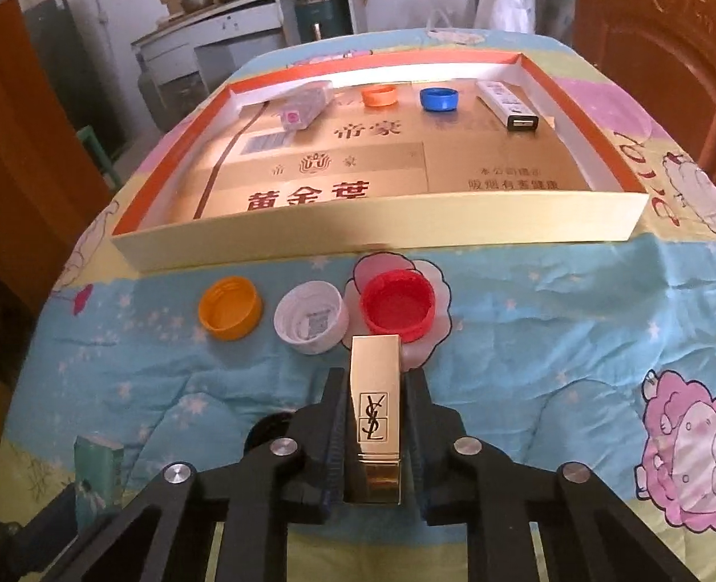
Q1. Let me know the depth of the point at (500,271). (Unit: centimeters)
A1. 15.2

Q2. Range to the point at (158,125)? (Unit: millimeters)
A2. 1895

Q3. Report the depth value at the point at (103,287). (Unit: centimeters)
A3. 19.6

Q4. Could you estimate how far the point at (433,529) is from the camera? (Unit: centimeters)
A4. 9.6

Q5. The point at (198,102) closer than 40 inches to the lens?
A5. no

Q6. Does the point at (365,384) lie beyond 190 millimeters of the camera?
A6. no

